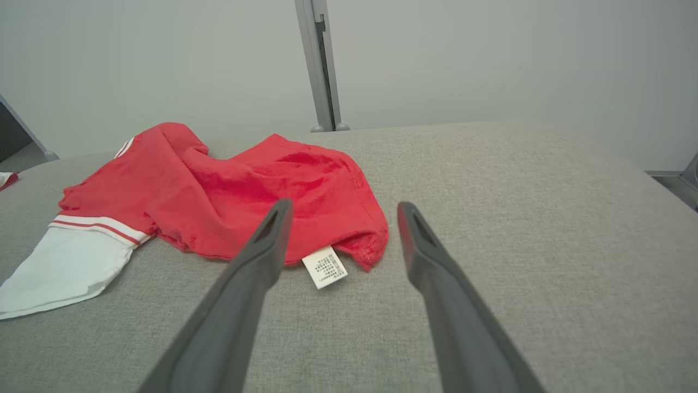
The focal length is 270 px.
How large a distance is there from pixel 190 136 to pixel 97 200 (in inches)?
5.76

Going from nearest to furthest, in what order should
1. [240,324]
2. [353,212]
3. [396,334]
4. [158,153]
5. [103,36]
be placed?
[240,324] < [396,334] < [353,212] < [158,153] < [103,36]

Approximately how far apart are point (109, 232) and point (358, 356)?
0.908 feet

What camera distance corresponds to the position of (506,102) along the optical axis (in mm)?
652

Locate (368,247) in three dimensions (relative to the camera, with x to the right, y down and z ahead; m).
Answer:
(0.017, 0.044, 0.216)

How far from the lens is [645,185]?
27.1 centimetres

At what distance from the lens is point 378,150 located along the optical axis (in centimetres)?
36.7

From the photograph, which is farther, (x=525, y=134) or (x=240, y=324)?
(x=525, y=134)

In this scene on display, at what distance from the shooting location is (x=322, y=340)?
0.183 metres

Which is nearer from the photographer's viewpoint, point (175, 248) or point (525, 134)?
point (175, 248)

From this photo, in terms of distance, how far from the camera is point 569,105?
636mm

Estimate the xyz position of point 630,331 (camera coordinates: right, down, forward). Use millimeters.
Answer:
(190, 93, 166)

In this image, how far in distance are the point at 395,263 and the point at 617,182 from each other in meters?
0.268

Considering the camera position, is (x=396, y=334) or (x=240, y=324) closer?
(x=240, y=324)

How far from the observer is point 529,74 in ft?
1.989

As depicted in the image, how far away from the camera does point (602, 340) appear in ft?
0.540

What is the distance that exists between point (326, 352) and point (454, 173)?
0.227m

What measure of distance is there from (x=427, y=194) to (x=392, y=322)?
14.0 cm

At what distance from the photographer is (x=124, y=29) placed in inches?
24.35

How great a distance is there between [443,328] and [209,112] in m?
0.827

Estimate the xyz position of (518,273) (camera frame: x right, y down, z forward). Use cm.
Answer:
(13.4, 6.3, 20.5)

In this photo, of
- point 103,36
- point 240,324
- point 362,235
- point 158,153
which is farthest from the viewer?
point 103,36

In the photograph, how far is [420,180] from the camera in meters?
0.300
